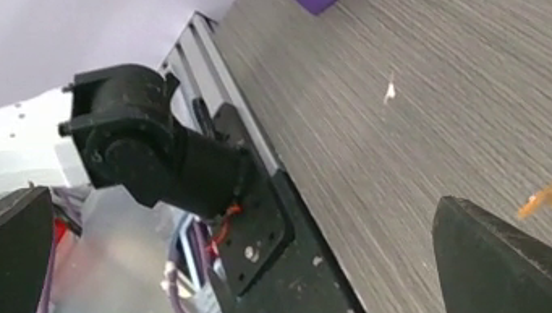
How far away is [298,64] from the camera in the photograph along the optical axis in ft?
1.915

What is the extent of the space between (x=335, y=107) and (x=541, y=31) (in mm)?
170

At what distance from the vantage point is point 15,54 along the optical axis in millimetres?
788

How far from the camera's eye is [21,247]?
0.131 metres

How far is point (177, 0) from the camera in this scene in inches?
31.74

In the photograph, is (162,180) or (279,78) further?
(279,78)

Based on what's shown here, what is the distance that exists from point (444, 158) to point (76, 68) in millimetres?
543

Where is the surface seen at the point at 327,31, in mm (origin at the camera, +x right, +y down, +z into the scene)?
(41, -101, 563)

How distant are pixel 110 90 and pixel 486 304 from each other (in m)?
0.407

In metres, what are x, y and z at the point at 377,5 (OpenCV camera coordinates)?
(0.075, -0.112, 0.518)

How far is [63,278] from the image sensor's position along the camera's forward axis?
33.55 inches

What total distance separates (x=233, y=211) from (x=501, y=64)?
9.56 inches

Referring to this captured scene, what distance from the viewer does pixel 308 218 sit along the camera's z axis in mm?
496

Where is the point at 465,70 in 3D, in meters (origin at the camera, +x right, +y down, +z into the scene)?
(0.112, -0.051, 0.417)

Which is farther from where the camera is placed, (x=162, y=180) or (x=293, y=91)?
(x=293, y=91)

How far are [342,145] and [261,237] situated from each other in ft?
0.297

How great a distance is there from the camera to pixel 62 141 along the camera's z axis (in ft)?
1.556

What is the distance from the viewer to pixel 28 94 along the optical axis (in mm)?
822

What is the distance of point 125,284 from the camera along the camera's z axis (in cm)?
69.5

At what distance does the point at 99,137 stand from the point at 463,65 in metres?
0.243
